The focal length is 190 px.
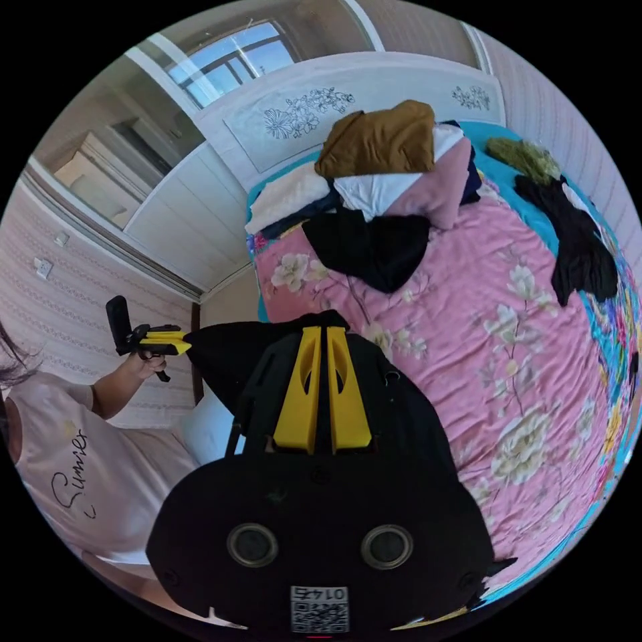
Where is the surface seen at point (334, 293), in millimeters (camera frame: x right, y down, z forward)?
(24, -77, 392)

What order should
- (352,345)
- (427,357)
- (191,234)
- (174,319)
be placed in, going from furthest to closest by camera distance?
(174,319) > (191,234) > (427,357) > (352,345)

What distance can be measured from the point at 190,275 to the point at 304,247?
1285 mm

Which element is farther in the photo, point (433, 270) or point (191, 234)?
point (191, 234)

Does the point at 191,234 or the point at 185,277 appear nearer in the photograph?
the point at 191,234

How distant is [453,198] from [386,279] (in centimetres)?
23.0

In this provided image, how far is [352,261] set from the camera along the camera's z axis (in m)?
0.368

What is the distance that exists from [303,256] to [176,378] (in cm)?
124.9

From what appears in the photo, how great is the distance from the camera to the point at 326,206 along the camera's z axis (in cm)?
48.0

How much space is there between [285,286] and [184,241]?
1.073 meters

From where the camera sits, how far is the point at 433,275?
13.01 inches

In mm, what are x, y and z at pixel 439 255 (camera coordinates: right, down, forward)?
(244, -155, 335)

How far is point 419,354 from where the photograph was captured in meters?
0.304

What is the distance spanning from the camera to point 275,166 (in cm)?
63.2

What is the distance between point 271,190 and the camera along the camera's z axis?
20.33 inches

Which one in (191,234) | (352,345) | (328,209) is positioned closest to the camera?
(352,345)

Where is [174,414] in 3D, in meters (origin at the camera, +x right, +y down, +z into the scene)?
(-0.978, 0.554, 0.942)

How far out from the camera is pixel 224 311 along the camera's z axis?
4.308 feet

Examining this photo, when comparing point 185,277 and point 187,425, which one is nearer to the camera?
point 187,425

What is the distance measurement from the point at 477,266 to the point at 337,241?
0.308 metres

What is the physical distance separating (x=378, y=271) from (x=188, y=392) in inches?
56.11

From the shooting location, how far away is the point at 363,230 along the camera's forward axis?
358 mm

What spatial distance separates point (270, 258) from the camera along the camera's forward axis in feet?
1.636
